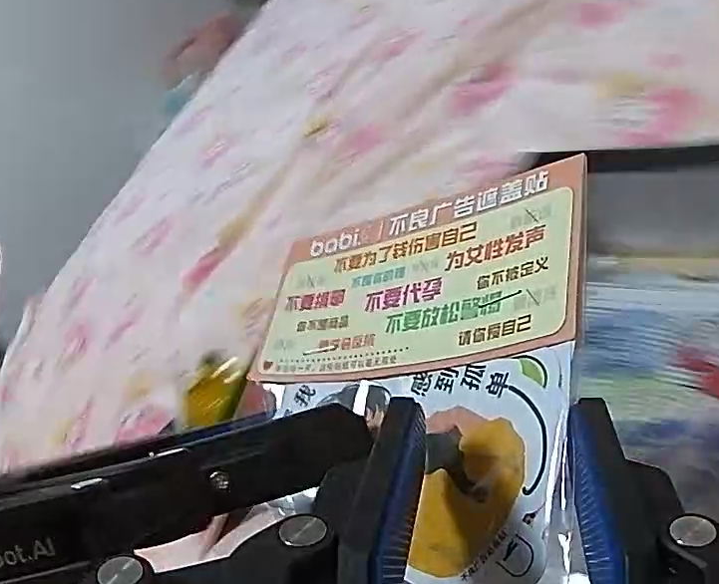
Give the depth of the point at (550, 224) relative to the camera.
a: 0.325m
b: 0.144m
c: 0.487m
d: 0.216m
b
Distance, the point at (646, 249) to the point at (326, 563)?
a: 0.287m
b: 0.140m
a
What's the 3D distance the point at (550, 224) to the point at (236, 329)?
a: 0.213m
b: 0.442m
b
How far do you reckon the point at (596, 47) is from the point at (302, 129)?
a: 0.271m
b: 0.403m
b
Which one is more in the foreground, the point at (326, 563) or the point at (646, 249)?
a: the point at (646, 249)
b: the point at (326, 563)
b
Depth of the point at (236, 337) from the viewer?
a: 0.879m
b: 0.548m
b
Does the gap between the lens and the point at (236, 329) exceed 0.27m?
a: Yes
b: No
a
